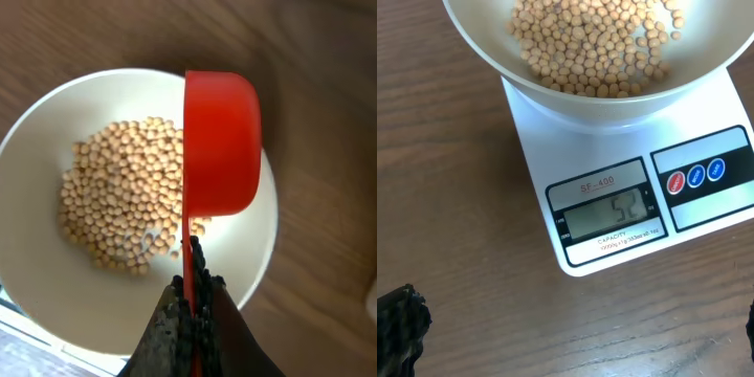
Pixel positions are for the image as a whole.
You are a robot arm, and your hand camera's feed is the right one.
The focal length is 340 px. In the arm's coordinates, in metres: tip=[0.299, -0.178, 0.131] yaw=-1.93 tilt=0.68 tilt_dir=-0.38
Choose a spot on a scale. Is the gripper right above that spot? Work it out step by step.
Scale: at (711, 213)
Going straight down, the gripper lands at: (583, 284)
Gap right in the picture ≈ 0.083 m
Gap up in the picture ≈ 0.046 m
Picture right, in the arm's axes = (cos(yaw), sin(yaw)) = (cos(-1.93), sin(-1.93)) = (-0.352, -0.936)
Picture up, in the arm's axes = (-sin(yaw), cos(yaw)) = (0.936, -0.352)
Move = gap right × picture right + gap up × picture up = 0.083 × (-0.352, -0.936) + 0.046 × (0.936, -0.352) = (0.014, -0.094) m
Goal = tip + move = (0.299, -0.178) + (0.014, -0.094) = (0.313, -0.272) m
Length of the move = √(0.014² + (-0.094)²) = 0.095 m
Lined up (within 0.02 m)? 0.095 ≥ 0.02, so no
